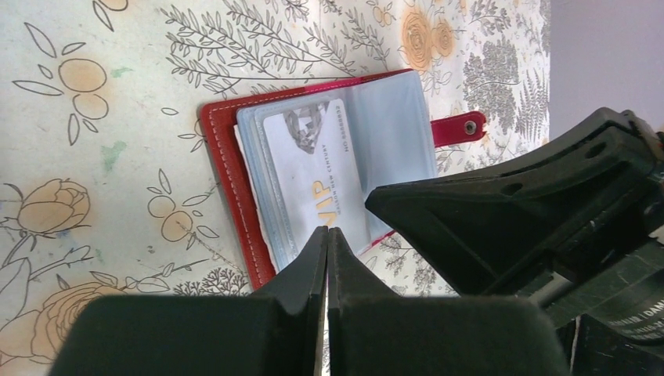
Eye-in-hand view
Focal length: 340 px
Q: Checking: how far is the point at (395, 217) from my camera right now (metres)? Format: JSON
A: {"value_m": 0.189}
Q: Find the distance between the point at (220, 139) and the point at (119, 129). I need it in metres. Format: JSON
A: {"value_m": 0.036}
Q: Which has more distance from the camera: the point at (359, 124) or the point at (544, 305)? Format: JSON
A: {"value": "point at (359, 124)"}
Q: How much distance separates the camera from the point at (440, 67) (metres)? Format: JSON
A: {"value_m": 0.273}
